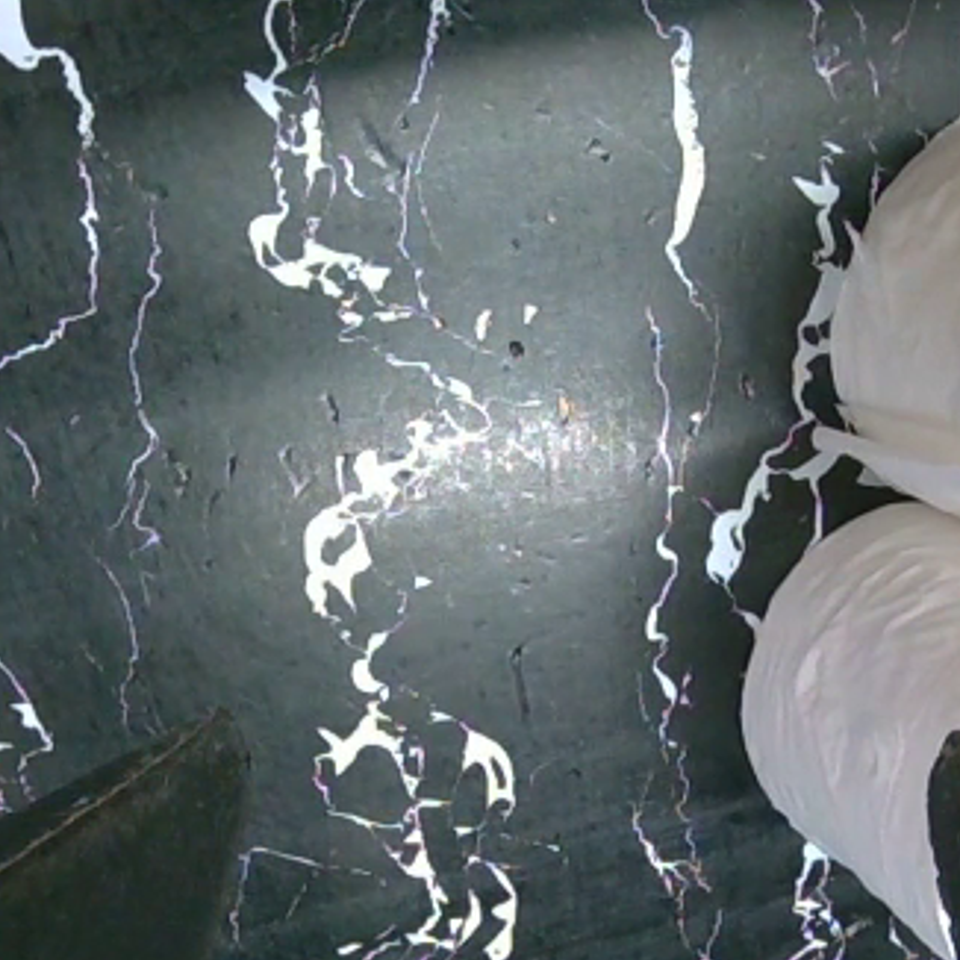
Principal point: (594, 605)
### Where in 3D space is the cream-wrapped roll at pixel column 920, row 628, relative to the camera? Use the camera axes x right, y down, z forward and give the answer in m.
(0.079, 0.006, 0.281)

